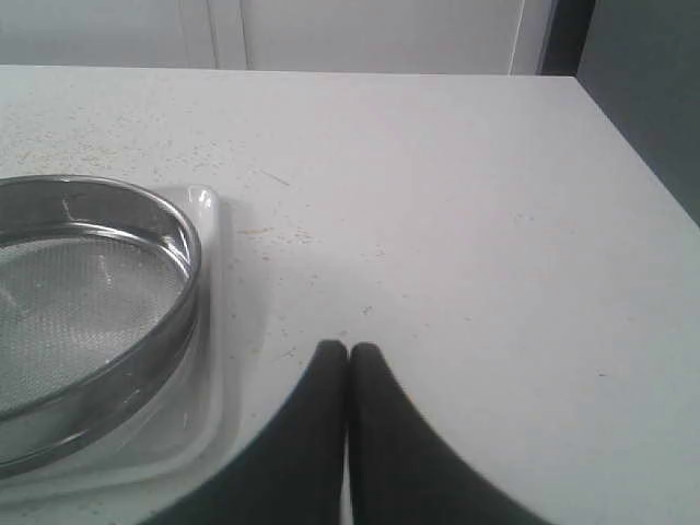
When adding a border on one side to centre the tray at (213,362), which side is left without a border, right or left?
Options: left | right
right
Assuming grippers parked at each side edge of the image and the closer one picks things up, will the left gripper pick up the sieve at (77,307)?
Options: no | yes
yes
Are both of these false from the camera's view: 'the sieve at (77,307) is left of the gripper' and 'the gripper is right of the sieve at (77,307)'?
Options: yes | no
no
